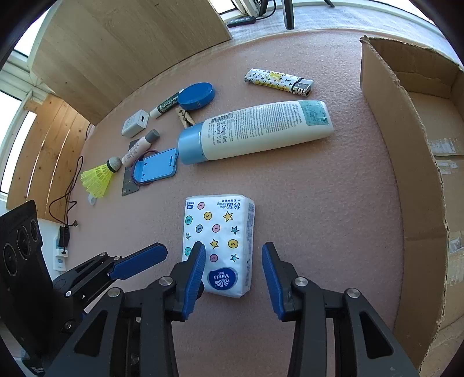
[request] Does the white star-printed tissue pack surpass 10 centimetres in width?
[reply] No.
[request] Depth estimate for the white star-printed tissue pack, please. Round it. Spell it out.
[reply] Thirteen centimetres.
